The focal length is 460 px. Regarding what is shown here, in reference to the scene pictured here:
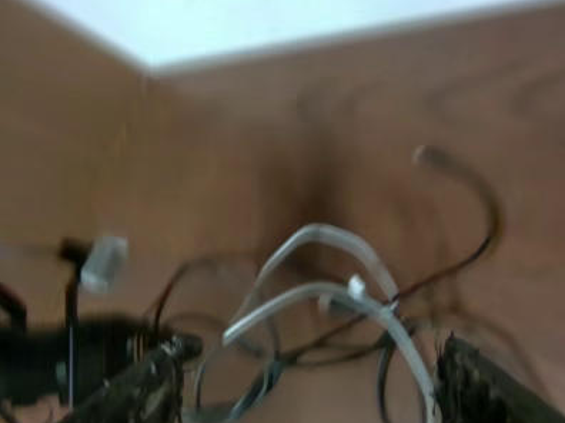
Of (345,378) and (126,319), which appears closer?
(126,319)

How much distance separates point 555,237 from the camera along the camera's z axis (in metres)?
0.35

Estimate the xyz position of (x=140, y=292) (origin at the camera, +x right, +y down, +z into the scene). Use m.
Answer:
(-0.229, 0.132, 0.753)

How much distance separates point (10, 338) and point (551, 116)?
463 millimetres

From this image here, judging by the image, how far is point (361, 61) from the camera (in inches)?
22.39

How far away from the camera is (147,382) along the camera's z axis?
80 mm

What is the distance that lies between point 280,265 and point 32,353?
0.28m

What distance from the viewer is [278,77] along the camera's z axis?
26.75 inches

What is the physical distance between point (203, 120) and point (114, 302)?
1.145 ft

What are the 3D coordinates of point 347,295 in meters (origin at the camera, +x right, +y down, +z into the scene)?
(0.067, 0.086, 0.472)

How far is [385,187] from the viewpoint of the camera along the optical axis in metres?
0.48

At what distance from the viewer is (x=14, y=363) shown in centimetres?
33.6

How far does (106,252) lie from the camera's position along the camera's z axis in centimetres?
37.4

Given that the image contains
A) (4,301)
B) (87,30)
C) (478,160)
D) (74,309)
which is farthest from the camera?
(87,30)

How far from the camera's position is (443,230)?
1.388 feet

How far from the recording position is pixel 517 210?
1.251 feet

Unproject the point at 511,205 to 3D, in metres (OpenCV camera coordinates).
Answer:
(0.194, -0.005, 0.386)

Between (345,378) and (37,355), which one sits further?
(345,378)

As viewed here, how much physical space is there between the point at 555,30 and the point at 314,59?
30.6 cm

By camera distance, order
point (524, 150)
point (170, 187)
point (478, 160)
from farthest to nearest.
point (170, 187) > point (478, 160) > point (524, 150)

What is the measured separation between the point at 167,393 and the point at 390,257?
0.38 m

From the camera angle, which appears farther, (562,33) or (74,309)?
(562,33)

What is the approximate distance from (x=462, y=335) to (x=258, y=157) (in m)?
0.37
